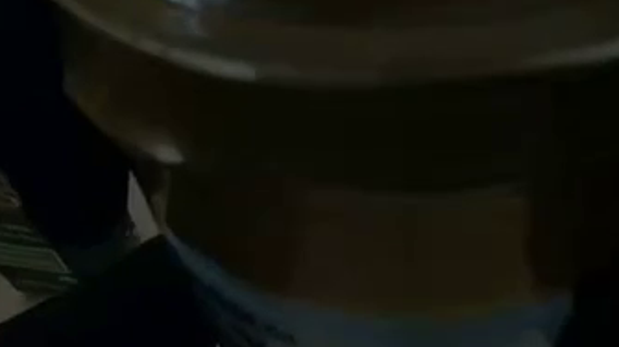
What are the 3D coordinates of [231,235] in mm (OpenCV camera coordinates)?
(-7, 6, 57)

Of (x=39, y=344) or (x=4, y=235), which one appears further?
(x=4, y=235)

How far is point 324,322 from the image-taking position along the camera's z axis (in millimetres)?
65

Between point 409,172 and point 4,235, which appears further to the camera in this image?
point 4,235

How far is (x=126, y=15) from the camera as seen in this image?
0.143 ft

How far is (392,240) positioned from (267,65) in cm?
2.1

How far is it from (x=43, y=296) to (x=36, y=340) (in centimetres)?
22.0

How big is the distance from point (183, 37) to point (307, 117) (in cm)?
1.0

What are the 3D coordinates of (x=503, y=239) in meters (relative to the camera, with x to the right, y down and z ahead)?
(0.018, 0.006, 0.054)

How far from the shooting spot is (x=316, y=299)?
0.06 m

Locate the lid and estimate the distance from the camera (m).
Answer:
(390, 126), 0.042 m

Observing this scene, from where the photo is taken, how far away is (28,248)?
229mm

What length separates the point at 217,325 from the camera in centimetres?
8.3

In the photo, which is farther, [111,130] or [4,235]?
[4,235]

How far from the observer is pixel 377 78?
39mm

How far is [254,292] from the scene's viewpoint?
6.4 cm

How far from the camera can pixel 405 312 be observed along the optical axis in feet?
0.20
